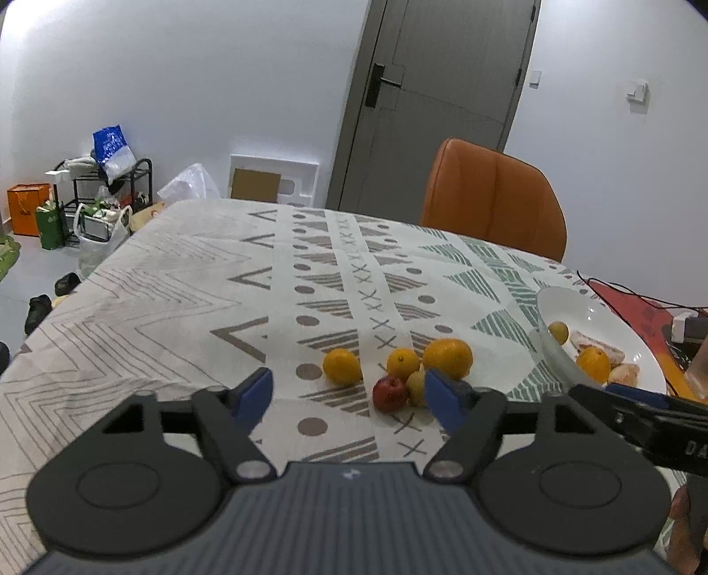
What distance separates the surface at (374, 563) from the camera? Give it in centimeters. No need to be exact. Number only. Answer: 4
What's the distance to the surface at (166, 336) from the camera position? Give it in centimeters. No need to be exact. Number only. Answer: 22
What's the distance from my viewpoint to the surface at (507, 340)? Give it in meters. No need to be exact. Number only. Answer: 0.30
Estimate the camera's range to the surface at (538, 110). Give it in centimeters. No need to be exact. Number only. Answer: 124
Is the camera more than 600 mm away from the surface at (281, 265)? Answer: No
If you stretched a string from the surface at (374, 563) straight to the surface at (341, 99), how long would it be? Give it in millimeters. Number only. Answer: 1682
